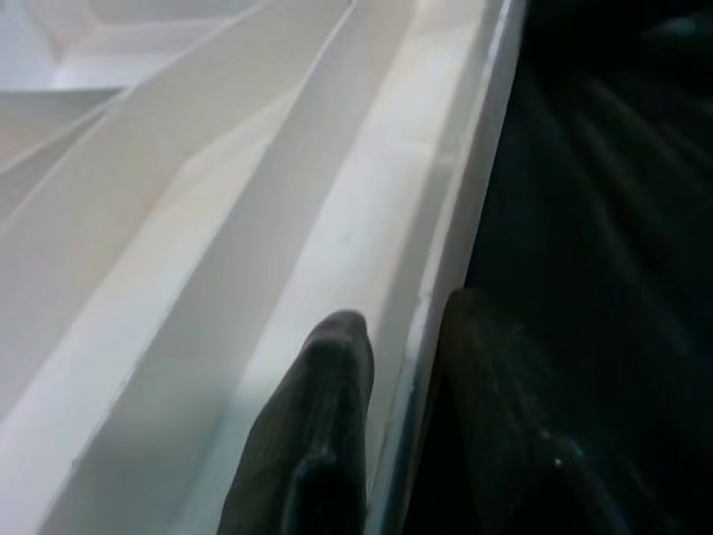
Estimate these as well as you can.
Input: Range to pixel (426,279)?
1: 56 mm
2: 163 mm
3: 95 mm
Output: 3
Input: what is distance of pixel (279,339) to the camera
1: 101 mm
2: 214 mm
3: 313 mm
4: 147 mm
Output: 4
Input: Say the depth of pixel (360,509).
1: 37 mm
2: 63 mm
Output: 2
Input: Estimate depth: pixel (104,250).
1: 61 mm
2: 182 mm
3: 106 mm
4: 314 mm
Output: 2
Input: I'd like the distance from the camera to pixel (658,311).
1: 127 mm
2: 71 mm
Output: 1
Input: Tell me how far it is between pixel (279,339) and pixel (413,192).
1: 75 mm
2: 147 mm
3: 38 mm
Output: 1
